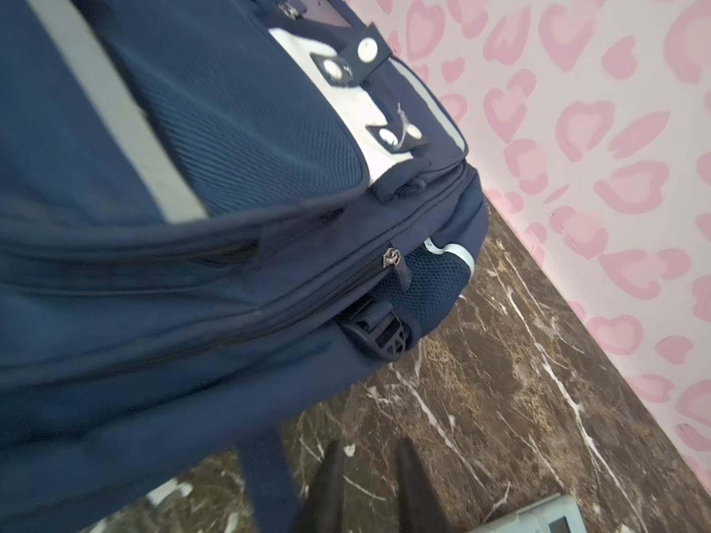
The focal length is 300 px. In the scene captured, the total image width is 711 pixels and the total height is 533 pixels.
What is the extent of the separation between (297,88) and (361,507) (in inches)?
8.74

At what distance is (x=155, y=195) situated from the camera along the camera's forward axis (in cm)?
8.3

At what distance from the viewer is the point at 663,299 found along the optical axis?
1.137ft

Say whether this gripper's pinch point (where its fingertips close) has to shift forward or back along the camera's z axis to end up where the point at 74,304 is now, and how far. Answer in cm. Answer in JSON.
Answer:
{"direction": "back", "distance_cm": 1.9}

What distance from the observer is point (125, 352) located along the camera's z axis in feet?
0.255

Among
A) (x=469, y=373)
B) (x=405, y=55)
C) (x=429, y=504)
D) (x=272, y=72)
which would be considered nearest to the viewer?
(x=429, y=504)

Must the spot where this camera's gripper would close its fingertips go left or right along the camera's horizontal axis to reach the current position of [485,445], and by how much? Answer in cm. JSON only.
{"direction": "right", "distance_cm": 10.3}

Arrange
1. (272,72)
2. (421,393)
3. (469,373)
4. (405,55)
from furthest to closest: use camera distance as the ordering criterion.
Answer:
(405,55), (469,373), (421,393), (272,72)

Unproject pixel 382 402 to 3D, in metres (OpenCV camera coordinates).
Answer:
(0.021, 0.093, 0.217)

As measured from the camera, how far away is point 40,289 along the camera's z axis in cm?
7.2

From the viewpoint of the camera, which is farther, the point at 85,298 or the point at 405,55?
the point at 405,55

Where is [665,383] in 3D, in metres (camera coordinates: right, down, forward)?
(0.403, 0.142, 0.370)

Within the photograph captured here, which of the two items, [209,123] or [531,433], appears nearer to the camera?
[209,123]

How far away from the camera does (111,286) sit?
79 mm

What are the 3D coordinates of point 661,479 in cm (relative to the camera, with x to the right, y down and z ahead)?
(34.1, 22.1, 31.6)

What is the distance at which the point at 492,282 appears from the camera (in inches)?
13.31

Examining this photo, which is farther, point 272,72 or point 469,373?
point 469,373

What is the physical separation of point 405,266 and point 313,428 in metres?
0.113

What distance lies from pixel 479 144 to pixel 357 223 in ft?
1.267

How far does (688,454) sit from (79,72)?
648 mm

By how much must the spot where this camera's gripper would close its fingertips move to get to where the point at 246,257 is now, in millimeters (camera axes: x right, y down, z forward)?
(-39, -53, 6)

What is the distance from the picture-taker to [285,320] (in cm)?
10.9

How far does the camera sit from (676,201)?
0.315 meters

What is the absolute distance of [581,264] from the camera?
0.397m

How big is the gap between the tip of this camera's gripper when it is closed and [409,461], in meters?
0.019

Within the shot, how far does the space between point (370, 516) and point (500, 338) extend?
0.200 meters

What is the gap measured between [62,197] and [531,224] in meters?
0.484
